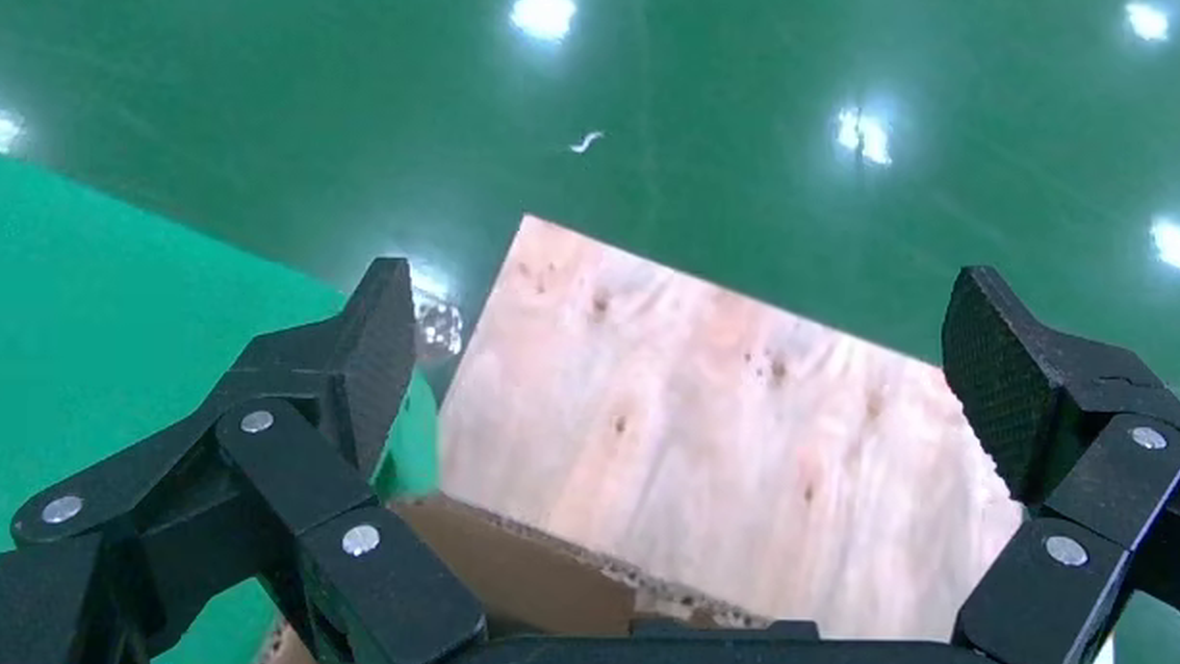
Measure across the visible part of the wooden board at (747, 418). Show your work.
Physical size ≈ 20.5 cm
Edge pixels: (686, 584), (787, 314)
Apparent size = √((787 − 686)² + (584 − 314)²) = 288 px
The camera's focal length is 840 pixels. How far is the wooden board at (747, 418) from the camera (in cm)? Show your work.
Distance = focal length × physical size ÷ apparent size = 840 × 20.5 ÷ 288 = 59.8 cm
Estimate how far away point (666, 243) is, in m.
0.64
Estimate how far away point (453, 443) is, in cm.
54.3
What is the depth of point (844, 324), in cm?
63.8
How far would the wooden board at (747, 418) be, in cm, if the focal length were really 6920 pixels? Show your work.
Distance = focal length × physical size ÷ apparent size = 6920 × 20.5 ÷ 288 = 492.6 cm
